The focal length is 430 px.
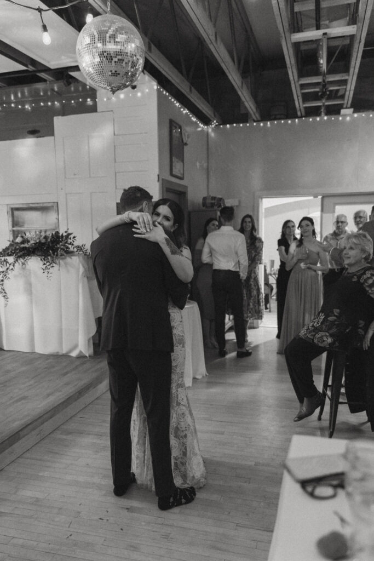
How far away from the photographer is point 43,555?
6.07ft

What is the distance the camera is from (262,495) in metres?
2.27

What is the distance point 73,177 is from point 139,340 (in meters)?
4.00

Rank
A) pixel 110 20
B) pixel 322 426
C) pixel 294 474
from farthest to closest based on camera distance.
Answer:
1. pixel 322 426
2. pixel 110 20
3. pixel 294 474

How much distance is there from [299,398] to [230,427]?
1.77 ft

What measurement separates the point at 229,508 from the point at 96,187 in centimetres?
412

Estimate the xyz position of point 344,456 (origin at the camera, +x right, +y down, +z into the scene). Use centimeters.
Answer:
(33, 37, 92)

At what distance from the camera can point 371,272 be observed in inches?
105

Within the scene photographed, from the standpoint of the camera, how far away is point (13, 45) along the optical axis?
14.6ft

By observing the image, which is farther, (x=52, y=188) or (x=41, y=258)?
(x=52, y=188)

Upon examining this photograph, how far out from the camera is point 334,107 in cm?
677

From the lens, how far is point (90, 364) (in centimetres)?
421

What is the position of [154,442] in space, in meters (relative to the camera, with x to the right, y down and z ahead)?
(-0.15, 0.78, 2.07)

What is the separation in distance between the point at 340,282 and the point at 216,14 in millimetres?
2911

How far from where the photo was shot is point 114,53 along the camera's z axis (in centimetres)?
249

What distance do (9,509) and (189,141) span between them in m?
5.15

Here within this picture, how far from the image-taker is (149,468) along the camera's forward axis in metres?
2.30

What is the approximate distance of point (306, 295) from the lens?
465cm

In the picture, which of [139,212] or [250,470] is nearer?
[139,212]

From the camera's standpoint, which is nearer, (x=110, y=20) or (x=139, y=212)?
(x=139, y=212)

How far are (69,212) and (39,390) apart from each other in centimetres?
267

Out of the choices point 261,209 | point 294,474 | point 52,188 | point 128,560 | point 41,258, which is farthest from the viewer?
point 261,209

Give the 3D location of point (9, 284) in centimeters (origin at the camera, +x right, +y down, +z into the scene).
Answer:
(-185, 4, 449)
